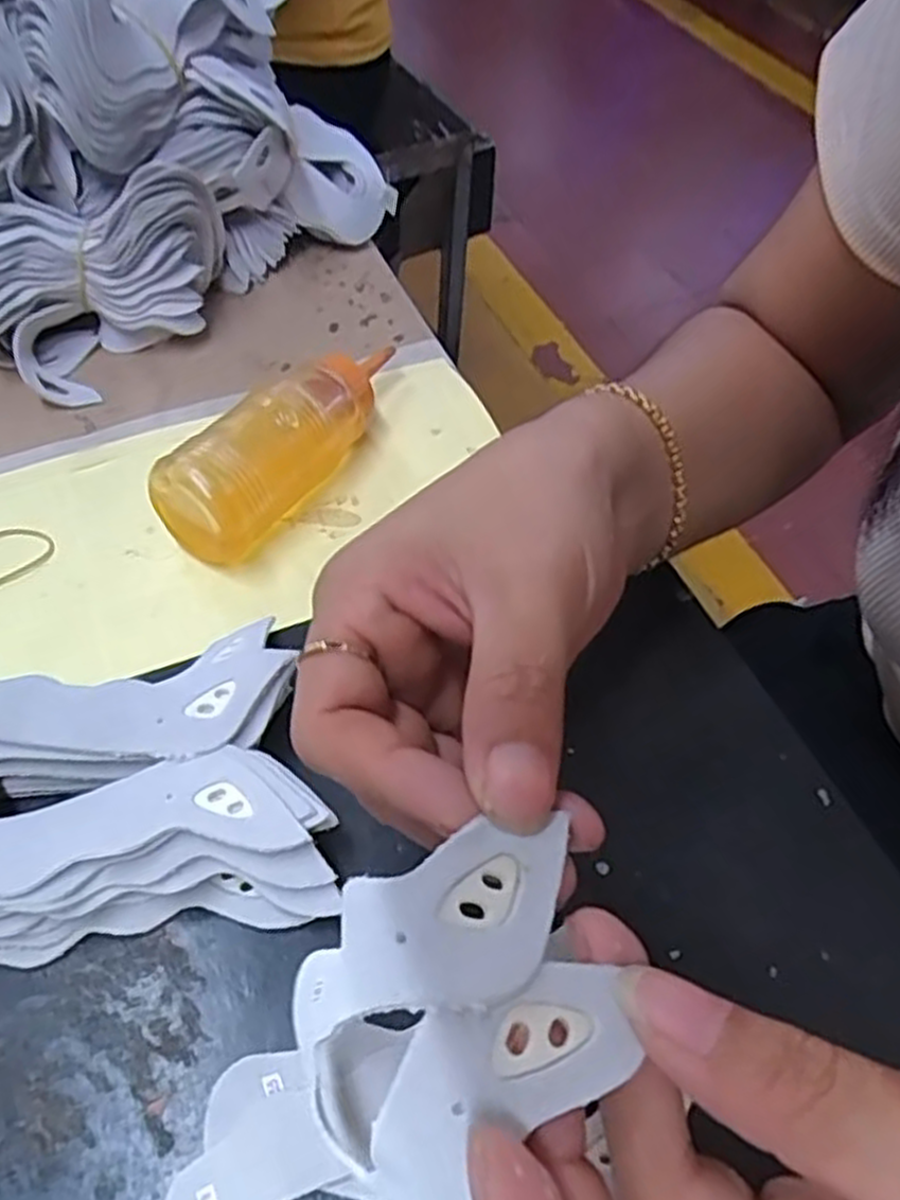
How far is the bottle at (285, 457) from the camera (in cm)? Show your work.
Opposite edges: (158, 518), (393, 348)
Real size ≈ 13.2 cm
Size in pixels = √((393 - 158)² + (518 - 348)²) = 290 px
Focal length ≈ 840 px
Depth = focal length · real size / size in pixels = 840 · 13.2 / 290 = 38.2 cm
